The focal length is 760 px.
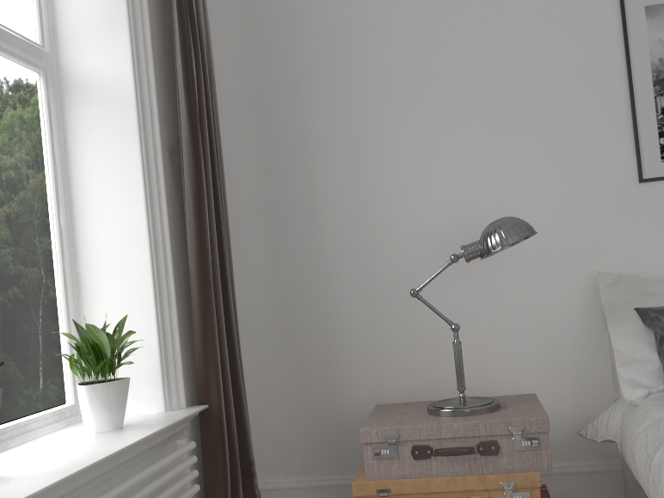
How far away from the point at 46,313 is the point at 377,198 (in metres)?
1.49

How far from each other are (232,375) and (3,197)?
1067 millimetres

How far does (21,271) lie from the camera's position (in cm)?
247

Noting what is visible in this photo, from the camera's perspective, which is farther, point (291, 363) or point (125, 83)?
point (291, 363)

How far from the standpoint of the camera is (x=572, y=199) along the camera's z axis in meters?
3.24

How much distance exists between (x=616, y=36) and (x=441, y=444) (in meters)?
1.88

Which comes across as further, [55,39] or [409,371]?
[409,371]

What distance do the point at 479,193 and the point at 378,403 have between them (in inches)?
40.3

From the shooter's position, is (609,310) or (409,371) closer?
(609,310)

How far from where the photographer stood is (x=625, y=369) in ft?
9.11

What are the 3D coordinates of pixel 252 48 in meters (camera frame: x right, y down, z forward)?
(-0.36, -0.91, 3.51)

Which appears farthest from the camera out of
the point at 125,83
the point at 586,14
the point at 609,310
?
the point at 586,14

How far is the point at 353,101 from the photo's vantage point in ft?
11.2

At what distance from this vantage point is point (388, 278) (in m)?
3.37

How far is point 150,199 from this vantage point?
2716mm

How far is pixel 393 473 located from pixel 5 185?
63.2 inches

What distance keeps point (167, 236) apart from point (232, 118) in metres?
0.96

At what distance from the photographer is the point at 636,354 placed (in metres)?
2.80

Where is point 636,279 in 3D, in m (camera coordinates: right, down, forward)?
(1.22, 0.12, 3.06)

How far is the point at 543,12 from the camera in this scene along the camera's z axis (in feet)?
10.8

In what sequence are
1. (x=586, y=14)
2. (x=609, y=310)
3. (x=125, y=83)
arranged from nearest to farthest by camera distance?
(x=125, y=83) → (x=609, y=310) → (x=586, y=14)

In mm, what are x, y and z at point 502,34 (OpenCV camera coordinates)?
(737, -924, 3319)

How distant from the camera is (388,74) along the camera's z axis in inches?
134
